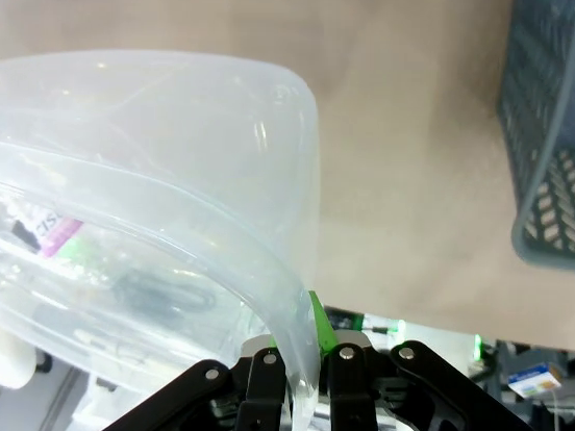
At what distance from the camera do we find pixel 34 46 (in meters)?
0.301

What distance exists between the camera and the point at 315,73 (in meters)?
0.265

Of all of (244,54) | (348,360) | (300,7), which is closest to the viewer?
(348,360)

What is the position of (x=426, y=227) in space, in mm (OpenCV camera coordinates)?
(129, 11, 335)

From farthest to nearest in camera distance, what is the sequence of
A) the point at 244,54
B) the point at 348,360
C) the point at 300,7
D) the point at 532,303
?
the point at 532,303
the point at 244,54
the point at 300,7
the point at 348,360

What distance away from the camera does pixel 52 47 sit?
11.76 inches

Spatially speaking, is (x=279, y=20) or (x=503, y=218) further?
(x=503, y=218)

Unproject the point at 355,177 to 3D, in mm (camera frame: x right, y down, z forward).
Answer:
(58, -33, 319)

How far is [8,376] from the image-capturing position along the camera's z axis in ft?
1.691

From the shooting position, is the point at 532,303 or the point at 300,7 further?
the point at 532,303

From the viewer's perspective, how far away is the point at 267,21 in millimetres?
246

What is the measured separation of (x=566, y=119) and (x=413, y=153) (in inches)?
5.06

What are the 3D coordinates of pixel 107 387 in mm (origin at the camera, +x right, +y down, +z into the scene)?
(-548, 519, 973)

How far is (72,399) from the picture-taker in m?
3.069

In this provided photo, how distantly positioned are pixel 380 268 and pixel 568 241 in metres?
0.229

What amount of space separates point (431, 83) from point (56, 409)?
4055mm

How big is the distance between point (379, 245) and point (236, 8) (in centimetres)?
25.1

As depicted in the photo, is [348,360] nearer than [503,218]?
Yes

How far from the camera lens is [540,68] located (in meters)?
0.145

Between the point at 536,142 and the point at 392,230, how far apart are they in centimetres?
21.0

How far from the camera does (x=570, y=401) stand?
75.37 inches

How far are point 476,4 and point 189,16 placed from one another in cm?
20.6

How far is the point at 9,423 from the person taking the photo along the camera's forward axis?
239.5 centimetres
